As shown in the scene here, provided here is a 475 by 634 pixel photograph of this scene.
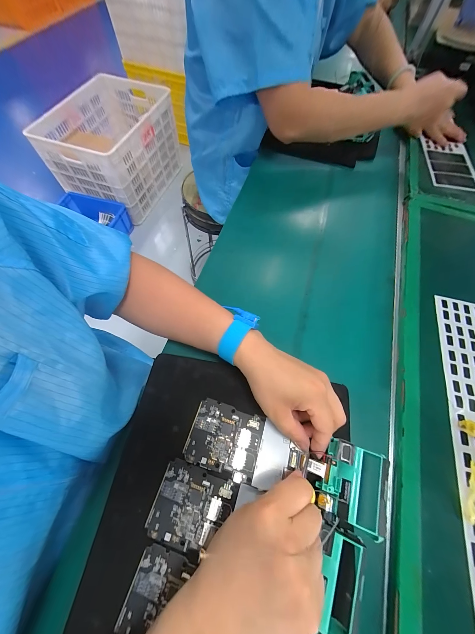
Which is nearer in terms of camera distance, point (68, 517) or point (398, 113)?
point (68, 517)

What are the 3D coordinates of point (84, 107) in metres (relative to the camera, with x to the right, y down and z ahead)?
(-0.797, -1.093, 1.203)

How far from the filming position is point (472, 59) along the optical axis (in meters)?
0.502

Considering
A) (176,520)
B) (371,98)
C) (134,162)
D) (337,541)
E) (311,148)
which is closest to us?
(337,541)

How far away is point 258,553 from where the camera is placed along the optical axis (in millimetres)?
157

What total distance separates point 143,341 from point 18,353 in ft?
0.944

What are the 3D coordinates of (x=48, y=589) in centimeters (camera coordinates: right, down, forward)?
(-17.3, 24.9, 21.1)

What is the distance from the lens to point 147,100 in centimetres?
128.3

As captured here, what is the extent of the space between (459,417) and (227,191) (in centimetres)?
61.7

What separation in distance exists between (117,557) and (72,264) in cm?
27.2

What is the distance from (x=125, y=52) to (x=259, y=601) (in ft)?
6.382

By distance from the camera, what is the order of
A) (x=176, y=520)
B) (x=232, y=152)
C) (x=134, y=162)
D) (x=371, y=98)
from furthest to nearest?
1. (x=134, y=162)
2. (x=232, y=152)
3. (x=371, y=98)
4. (x=176, y=520)

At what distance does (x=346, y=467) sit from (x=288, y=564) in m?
0.099

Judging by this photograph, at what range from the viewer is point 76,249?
0.734ft

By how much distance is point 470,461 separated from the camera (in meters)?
0.241

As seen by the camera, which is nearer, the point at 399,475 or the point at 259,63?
the point at 399,475

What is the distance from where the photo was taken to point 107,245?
0.260m

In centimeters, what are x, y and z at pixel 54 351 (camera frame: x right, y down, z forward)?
(-14.9, 2.8, 18.8)

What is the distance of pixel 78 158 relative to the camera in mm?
1047

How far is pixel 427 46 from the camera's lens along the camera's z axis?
539 millimetres

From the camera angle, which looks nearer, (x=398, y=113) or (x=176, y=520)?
(x=176, y=520)

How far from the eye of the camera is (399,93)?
352mm

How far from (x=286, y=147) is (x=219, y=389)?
0.460 metres
